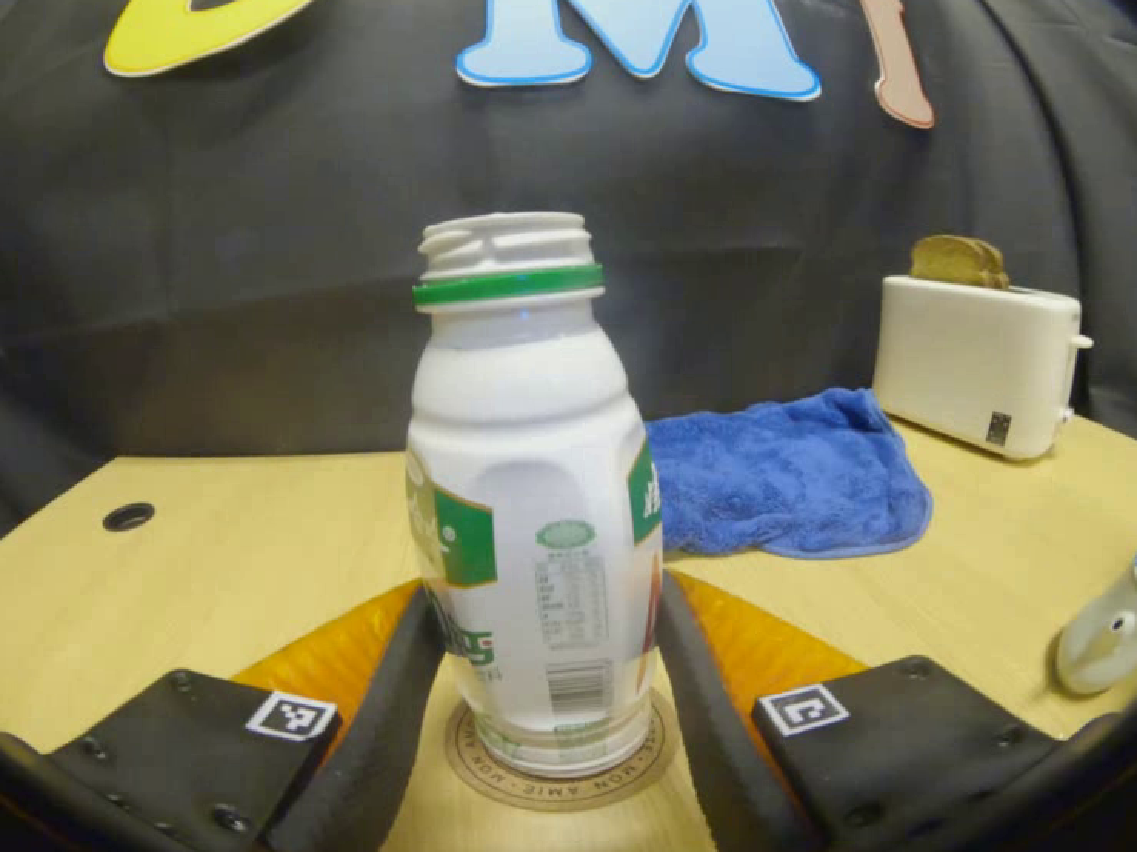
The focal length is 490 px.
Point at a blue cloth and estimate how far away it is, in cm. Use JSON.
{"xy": [791, 482], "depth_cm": 28.4}
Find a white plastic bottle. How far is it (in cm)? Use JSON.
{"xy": [531, 479], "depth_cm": 8.6}
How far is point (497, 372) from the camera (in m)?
0.089
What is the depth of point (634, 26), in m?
0.343
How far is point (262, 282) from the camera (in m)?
0.380
